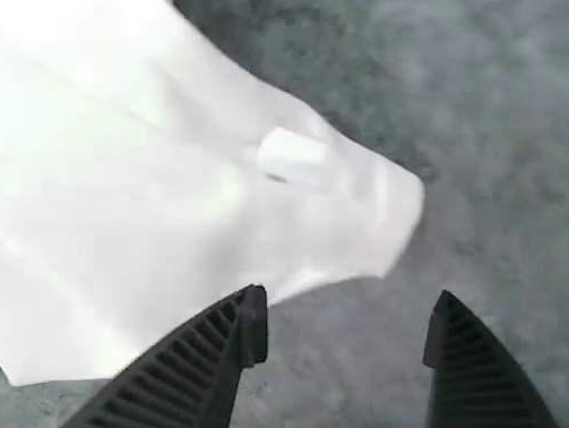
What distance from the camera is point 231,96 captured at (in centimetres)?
15.1

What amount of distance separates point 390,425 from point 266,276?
86 millimetres

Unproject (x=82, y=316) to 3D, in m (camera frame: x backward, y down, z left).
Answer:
(-0.181, 0.036, 0.071)

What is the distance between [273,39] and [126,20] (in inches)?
1.62

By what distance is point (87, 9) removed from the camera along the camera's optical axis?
144mm

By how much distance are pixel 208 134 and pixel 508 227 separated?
0.101m

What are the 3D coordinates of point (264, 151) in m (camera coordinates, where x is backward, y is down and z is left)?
(-0.155, -0.019, 0.006)

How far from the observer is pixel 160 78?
5.87 inches

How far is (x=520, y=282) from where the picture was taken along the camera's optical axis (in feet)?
0.570

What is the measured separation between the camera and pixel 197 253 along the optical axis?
0.547 ft

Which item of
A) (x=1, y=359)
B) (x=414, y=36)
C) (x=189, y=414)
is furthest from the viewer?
(x=1, y=359)

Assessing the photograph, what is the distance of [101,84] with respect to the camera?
151mm

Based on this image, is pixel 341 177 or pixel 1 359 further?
pixel 1 359

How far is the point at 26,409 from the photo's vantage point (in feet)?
0.693

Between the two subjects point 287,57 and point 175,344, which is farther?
point 287,57

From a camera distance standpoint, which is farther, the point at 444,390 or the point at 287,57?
the point at 287,57

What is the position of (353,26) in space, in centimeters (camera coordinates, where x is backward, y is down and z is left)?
(-14.4, -5.3, -1.9)

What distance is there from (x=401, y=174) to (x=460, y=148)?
20 mm

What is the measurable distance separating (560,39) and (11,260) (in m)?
0.183

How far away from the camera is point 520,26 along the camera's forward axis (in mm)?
141

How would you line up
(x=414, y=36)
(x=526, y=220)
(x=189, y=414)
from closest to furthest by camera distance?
(x=189, y=414) → (x=414, y=36) → (x=526, y=220)

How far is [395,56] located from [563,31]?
0.047 metres

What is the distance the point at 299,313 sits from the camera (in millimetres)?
184
